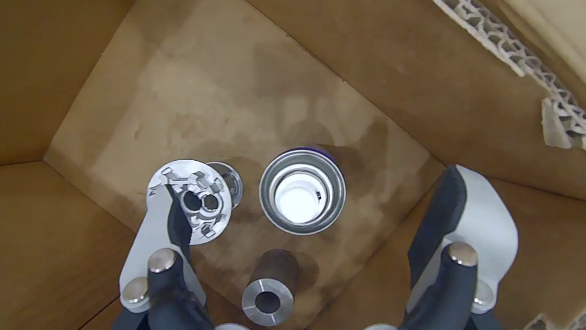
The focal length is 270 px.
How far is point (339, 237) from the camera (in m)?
0.238
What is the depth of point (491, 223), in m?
0.080
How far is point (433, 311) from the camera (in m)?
0.064
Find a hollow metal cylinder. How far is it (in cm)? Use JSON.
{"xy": [268, 295], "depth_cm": 20.1}
